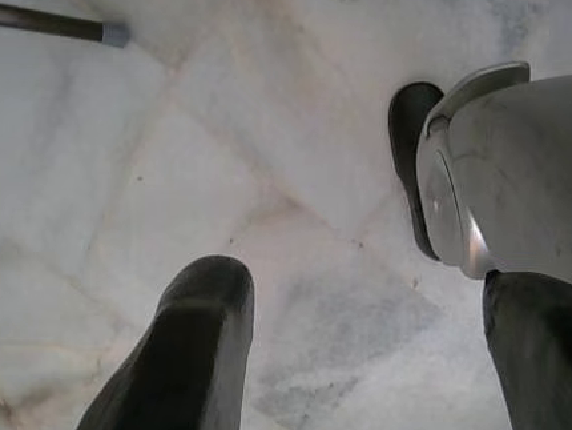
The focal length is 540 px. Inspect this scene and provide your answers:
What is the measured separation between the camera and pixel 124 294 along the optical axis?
68.4cm

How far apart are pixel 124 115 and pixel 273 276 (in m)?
0.25

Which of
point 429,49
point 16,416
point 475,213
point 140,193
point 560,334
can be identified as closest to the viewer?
point 560,334

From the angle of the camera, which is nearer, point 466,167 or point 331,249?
point 466,167

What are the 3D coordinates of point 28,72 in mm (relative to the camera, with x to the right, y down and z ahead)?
(-295, -163, 645)

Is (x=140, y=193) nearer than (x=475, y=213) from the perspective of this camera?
No

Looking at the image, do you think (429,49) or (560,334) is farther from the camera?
(429,49)

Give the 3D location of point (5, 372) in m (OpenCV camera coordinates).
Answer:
(-0.370, 0.209, 0.734)

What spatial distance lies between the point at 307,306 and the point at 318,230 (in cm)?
9.4

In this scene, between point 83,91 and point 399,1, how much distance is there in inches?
14.48

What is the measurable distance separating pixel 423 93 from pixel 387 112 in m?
0.04

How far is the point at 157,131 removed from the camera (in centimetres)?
63.5

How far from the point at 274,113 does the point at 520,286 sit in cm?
54.0

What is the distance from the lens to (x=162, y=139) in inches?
25.02

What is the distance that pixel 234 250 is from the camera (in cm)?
64.6

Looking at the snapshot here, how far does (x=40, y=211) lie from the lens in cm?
68.0

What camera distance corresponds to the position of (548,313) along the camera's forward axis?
75 millimetres

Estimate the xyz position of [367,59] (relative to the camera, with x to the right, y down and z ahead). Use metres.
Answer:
(0.088, -0.167, 0.581)

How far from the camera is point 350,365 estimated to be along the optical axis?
65.0cm

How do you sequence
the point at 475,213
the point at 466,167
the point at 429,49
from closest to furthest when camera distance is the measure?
the point at 475,213
the point at 466,167
the point at 429,49

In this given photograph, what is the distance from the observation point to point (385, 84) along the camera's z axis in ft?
1.91

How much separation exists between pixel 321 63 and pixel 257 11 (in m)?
0.09

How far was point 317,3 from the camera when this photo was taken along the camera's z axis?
57.8 cm
